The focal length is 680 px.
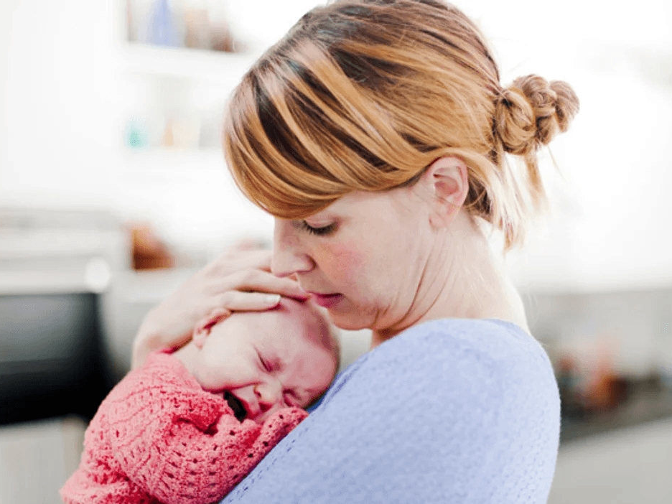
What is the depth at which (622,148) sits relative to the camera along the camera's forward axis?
355cm

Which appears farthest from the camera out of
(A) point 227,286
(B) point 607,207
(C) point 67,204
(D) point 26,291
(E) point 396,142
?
(B) point 607,207

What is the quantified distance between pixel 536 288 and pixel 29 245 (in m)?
2.25

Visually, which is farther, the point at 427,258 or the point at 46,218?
the point at 46,218

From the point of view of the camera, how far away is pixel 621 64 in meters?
3.54

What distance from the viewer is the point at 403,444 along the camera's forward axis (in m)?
0.58

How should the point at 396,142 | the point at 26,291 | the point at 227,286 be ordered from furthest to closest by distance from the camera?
the point at 26,291, the point at 227,286, the point at 396,142

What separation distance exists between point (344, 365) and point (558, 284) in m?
1.47

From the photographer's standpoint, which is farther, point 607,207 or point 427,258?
point 607,207

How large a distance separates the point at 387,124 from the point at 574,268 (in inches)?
118

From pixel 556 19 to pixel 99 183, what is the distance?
2.30 meters

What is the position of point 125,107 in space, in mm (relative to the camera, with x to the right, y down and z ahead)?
(-836, -574, 2723)

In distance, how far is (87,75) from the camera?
8.57ft

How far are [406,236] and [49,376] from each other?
175 centimetres

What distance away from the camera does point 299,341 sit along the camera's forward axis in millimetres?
906

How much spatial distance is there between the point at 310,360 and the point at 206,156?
204 cm

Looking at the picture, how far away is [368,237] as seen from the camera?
0.77 metres

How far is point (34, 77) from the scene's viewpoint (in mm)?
2546

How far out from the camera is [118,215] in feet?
8.66

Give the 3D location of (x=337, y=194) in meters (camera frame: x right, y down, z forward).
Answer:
(0.00, -0.06, 0.73)

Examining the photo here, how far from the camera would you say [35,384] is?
2148 mm

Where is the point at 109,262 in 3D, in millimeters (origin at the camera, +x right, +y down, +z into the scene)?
(-807, 37, 2448)

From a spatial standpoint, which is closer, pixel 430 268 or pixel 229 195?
pixel 430 268
